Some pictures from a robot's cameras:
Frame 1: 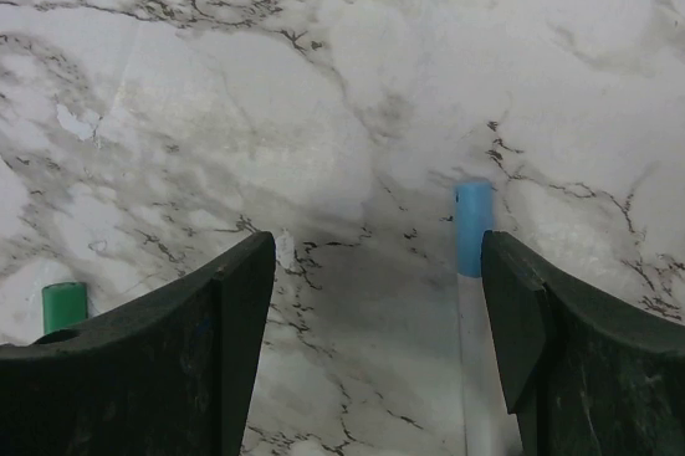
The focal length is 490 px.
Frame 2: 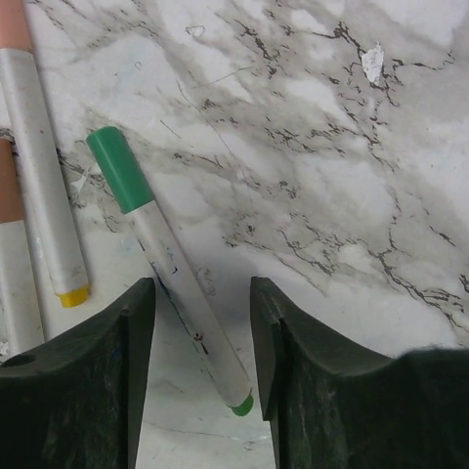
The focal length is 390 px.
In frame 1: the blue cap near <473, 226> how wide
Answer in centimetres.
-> 1.2 cm.
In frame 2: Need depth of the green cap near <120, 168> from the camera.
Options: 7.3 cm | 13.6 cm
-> 13.6 cm
